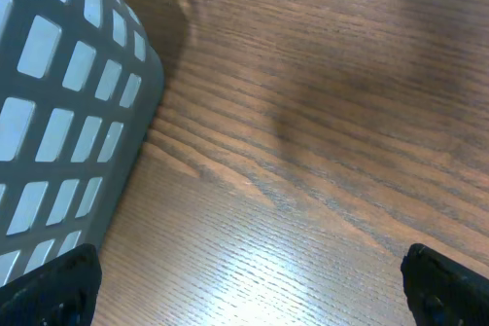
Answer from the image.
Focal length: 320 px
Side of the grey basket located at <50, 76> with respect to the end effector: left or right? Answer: left
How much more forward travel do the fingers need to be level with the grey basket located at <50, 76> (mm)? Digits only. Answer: 53
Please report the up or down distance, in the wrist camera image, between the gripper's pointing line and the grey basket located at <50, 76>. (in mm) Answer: up by 44
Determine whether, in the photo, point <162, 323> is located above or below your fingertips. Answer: below
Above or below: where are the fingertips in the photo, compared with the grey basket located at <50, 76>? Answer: below
